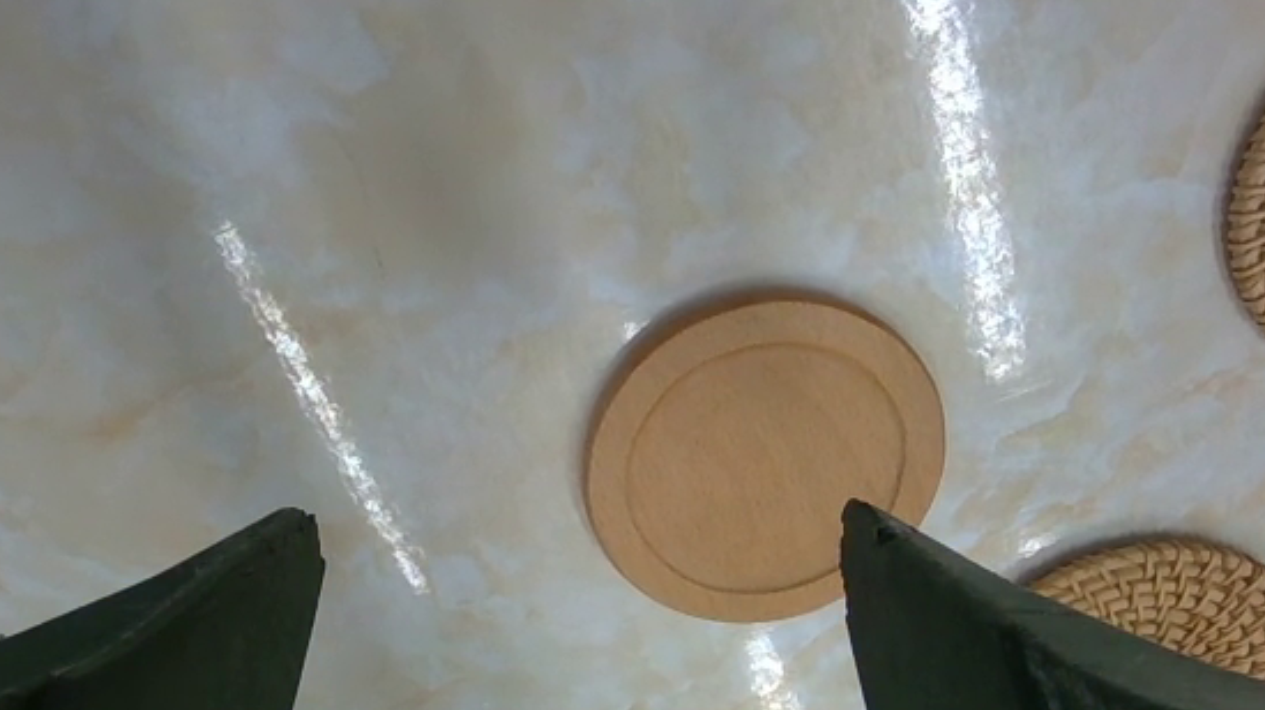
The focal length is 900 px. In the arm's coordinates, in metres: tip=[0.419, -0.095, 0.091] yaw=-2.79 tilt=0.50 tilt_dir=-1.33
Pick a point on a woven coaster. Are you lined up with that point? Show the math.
Woven coaster: at (1199, 598)
Spot straight below the gripper: (561, 386)
Offset right in the image ≈ 0.176 m
Offset up in the image ≈ -0.068 m
Image right, in the arm's axes = (cos(yaw), sin(yaw)) = (cos(-2.79), sin(-2.79)) = (-0.939, -0.344)
Image up, in the arm's axes = (-sin(yaw), cos(yaw)) = (0.344, -0.939)
Move = offset right × image right + offset up × image up = 0.176 × (-0.939, -0.344) + (-0.068) × (0.344, -0.939) = (-0.189, 0.003) m
Goal = tip + move = (0.419, -0.095) + (-0.189, 0.003) = (0.230, -0.092) m
Length of the move = √((-0.189)² + 0.003²) = 0.189 m
Lined up (within 0.02 m)? 0.189 ≥ 0.02, so no
